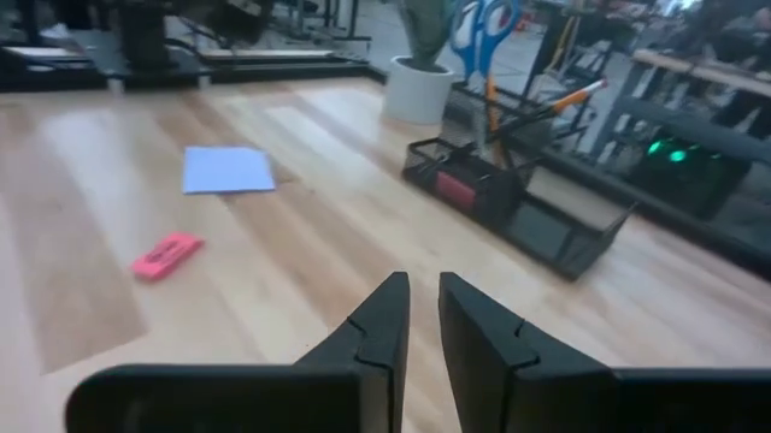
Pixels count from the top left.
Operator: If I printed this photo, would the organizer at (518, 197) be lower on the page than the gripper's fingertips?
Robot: no
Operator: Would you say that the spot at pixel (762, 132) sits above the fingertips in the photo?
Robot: yes
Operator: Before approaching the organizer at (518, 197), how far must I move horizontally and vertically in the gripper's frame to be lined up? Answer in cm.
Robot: 13.0 centimetres right, then 7.1 centimetres down
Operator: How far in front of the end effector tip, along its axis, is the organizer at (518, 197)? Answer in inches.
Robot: about 12.0 inches
